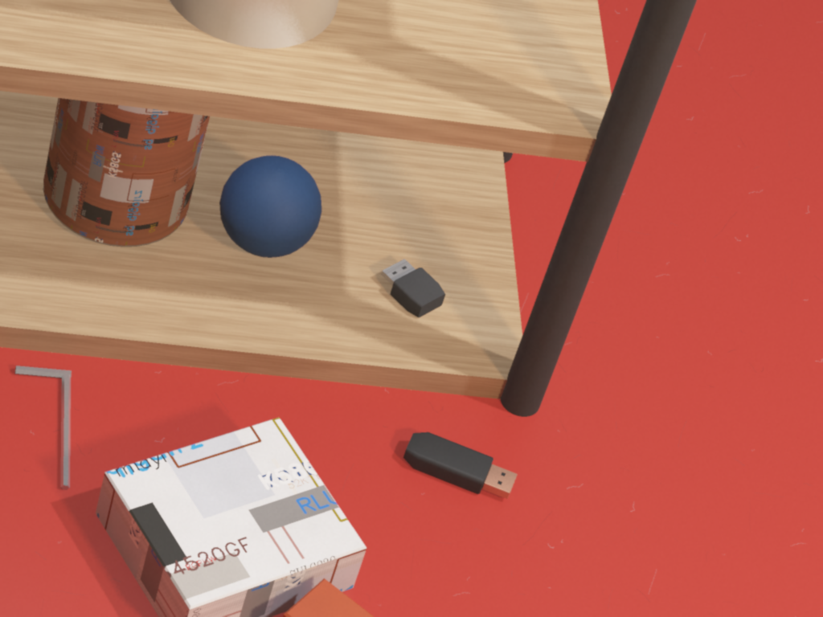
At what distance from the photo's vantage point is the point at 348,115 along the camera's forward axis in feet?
3.818

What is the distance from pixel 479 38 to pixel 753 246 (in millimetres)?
252

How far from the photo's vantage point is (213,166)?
1.339 m

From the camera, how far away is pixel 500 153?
4.551 ft

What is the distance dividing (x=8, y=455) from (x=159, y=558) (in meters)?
0.095

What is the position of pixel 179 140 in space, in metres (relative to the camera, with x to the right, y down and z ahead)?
(-0.099, -0.072, 1.247)

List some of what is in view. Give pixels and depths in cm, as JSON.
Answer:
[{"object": "plug", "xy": [414, 288], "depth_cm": 130.1}, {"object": "hex key", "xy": [64, 414], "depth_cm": 123.3}]

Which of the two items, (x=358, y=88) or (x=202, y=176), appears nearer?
(x=358, y=88)

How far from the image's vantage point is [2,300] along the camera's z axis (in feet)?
4.118

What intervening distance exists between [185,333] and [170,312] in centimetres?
1.3

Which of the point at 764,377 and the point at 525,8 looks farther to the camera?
the point at 764,377

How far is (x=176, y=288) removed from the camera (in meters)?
1.282

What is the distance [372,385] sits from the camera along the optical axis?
50.66 inches

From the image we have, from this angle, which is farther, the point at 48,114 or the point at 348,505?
the point at 48,114

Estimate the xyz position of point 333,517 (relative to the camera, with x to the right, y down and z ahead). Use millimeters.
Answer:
(-32, 86, 1194)

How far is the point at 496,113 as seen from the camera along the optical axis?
1.178m

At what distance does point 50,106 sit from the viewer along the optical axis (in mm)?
1342

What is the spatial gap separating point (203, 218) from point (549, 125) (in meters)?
0.204
